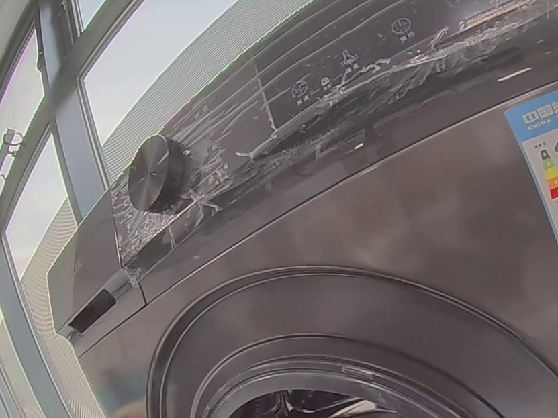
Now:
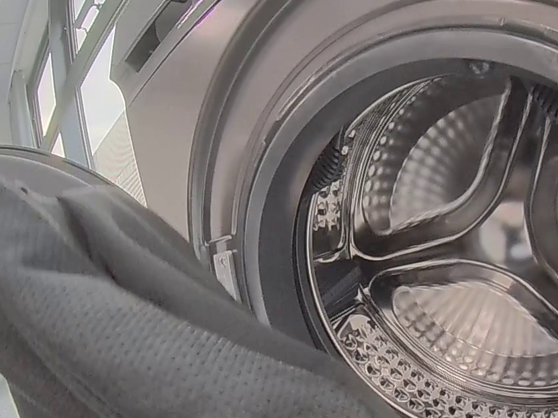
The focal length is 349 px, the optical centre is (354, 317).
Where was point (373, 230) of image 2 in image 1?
[301, 389]
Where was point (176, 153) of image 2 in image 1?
[133, 407]
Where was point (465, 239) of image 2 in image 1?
hidden
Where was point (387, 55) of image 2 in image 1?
[272, 382]
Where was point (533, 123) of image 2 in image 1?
hidden
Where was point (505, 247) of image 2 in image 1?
hidden
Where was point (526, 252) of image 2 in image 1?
hidden
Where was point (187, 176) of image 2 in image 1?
out of view
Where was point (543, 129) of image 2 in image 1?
hidden
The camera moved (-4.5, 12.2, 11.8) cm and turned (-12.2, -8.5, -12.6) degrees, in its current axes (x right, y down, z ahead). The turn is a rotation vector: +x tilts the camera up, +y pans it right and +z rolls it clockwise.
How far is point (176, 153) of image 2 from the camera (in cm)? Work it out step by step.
Match in image 1: (133, 407)
Lens distortion: too large to triangulate
Depth ≈ 28.2 cm
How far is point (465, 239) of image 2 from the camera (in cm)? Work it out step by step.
Match in image 1: hidden, so can't triangulate
Depth ≈ 46.1 cm
